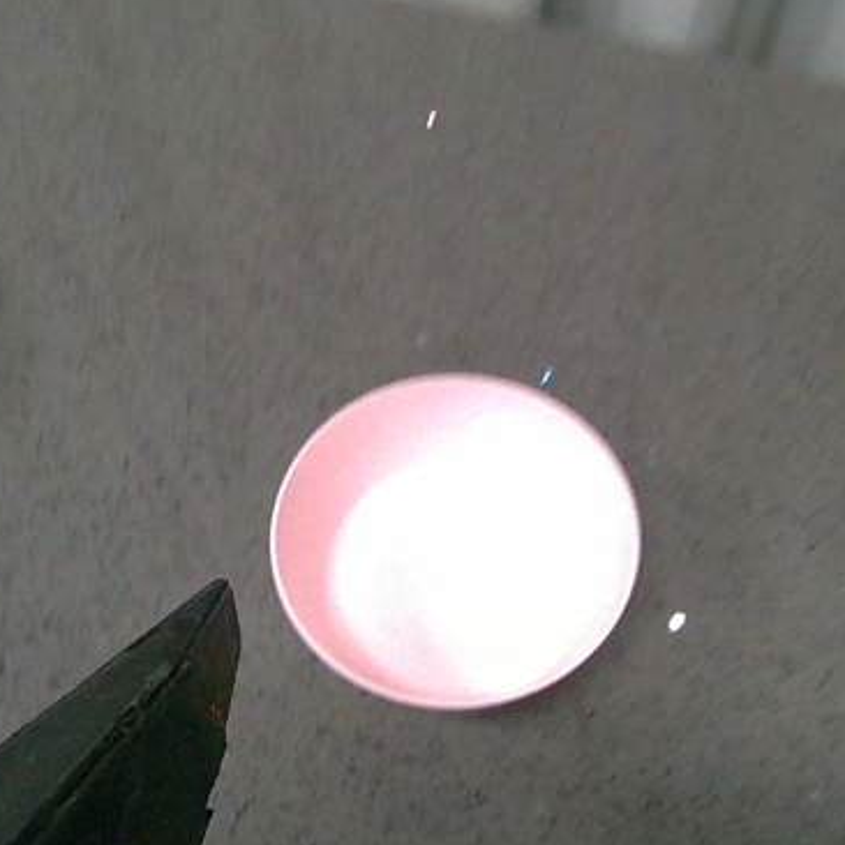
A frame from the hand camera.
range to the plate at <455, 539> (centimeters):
35
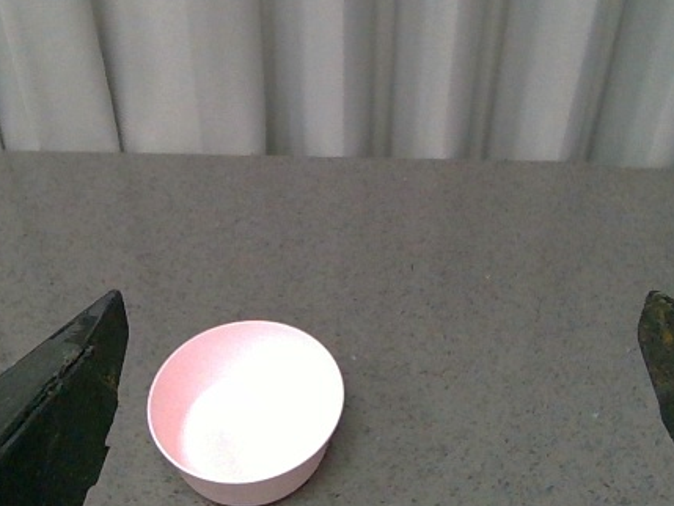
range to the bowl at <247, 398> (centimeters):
44
